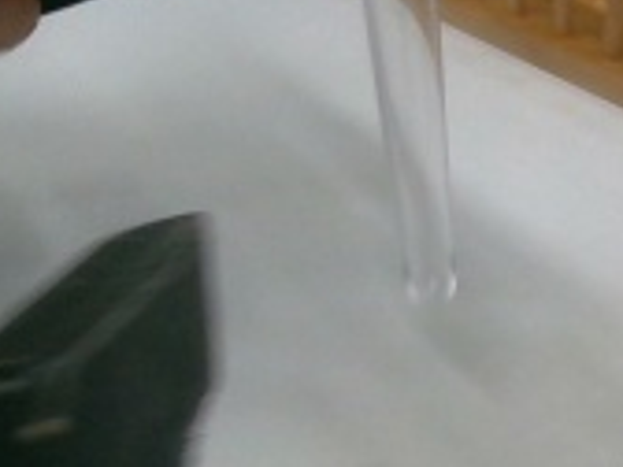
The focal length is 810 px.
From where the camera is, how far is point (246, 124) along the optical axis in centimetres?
37.4

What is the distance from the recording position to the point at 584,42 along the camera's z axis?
1.170 feet

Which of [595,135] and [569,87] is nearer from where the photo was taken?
[595,135]

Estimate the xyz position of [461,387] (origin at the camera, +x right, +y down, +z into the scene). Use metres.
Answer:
(0.048, 0.049, 0.253)

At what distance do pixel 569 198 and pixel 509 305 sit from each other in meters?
0.06

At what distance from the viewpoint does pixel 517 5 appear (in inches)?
14.89

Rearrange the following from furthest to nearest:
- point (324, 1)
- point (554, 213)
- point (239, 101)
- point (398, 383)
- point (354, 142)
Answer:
point (324, 1), point (239, 101), point (354, 142), point (554, 213), point (398, 383)

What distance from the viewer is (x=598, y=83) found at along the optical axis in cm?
34.5

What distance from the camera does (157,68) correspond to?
41.9 cm

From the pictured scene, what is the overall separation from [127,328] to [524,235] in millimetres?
241

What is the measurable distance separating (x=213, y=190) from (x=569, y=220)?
14.5 cm

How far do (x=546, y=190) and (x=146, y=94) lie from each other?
20.0cm

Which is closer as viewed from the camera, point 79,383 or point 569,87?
point 79,383

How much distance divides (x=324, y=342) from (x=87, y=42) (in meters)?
0.25

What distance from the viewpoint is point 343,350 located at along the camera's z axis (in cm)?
27.2

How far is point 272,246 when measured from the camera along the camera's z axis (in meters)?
0.31

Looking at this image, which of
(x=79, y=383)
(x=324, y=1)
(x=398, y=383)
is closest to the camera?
(x=79, y=383)

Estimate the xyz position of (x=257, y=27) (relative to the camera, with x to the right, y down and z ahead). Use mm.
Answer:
(-26, -109, 435)

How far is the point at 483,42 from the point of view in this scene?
39.5cm

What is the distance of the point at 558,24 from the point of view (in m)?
0.36

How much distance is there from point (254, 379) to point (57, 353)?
0.671ft

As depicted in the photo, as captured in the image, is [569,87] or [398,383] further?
[569,87]

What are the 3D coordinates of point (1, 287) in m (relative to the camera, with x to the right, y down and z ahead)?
(-0.111, 0.019, 0.320)
